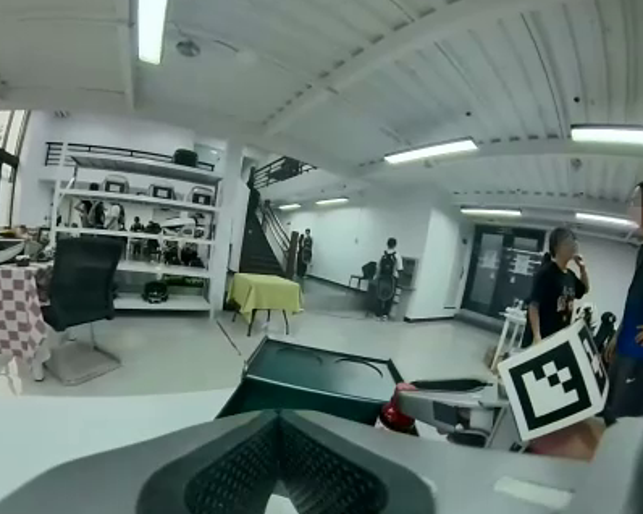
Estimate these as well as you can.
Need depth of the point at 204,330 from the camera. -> Looks like 2.53 meters.
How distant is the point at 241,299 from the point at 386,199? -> 4.23 meters or so.
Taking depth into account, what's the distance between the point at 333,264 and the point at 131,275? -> roughly 4.83 meters
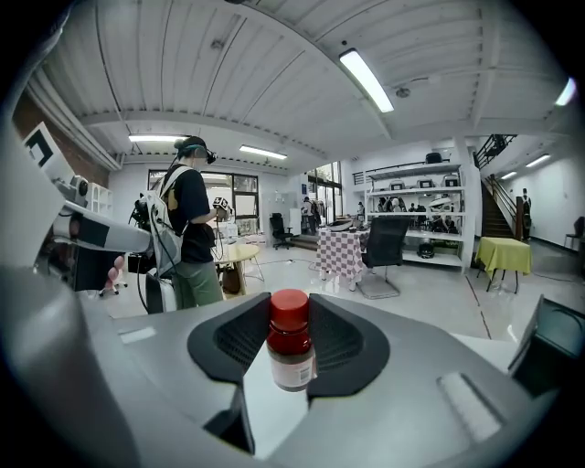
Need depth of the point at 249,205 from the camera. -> Looks like 4.87 meters.
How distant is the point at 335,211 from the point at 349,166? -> 2.04 meters or so.
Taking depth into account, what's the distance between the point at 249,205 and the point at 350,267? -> roughly 4.14 meters
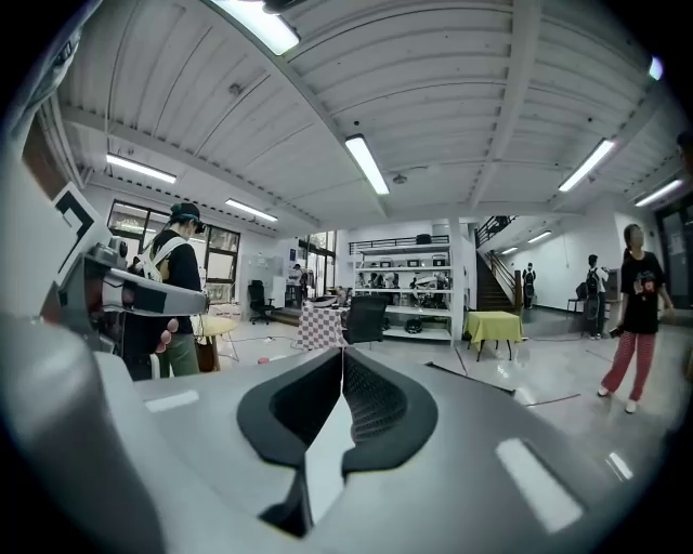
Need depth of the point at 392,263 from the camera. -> Looks like 3.42 meters.
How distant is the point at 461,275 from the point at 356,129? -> 3.18 meters or so.
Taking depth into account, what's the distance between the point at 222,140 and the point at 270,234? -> roughly 3.74 meters
